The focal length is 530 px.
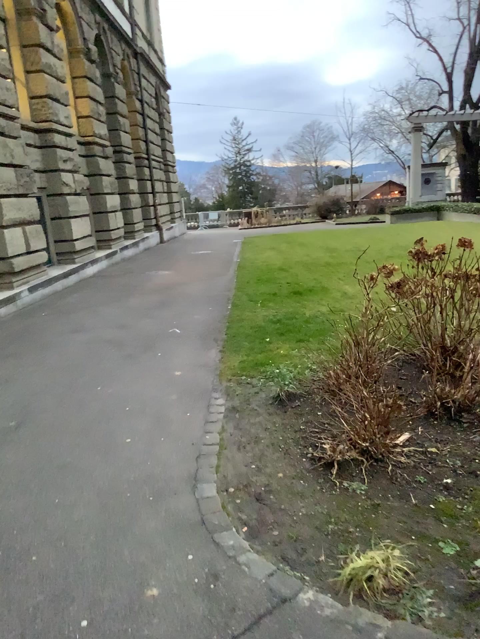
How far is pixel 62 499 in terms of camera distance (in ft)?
9.48

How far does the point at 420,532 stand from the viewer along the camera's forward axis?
2381 mm

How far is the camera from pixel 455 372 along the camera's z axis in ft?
12.1

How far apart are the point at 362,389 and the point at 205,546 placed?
4.68 ft

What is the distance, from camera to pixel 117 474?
3113 mm

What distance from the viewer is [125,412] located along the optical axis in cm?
405

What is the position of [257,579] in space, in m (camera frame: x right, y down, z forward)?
(0.08, 1.10, 2.18)

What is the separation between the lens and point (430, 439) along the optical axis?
317cm

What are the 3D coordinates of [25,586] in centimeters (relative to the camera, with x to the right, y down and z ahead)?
(-89, 115, 222)

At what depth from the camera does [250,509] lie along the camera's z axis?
2.69 m

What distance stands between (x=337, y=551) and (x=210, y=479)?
0.92 m

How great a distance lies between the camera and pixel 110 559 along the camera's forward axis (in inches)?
93.1

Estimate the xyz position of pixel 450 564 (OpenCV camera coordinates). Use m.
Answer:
(0.86, 1.03, 2.17)

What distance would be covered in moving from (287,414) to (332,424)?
1.55ft

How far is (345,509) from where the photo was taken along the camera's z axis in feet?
8.50

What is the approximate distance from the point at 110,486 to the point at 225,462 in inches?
26.8

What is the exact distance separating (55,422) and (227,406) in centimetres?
128
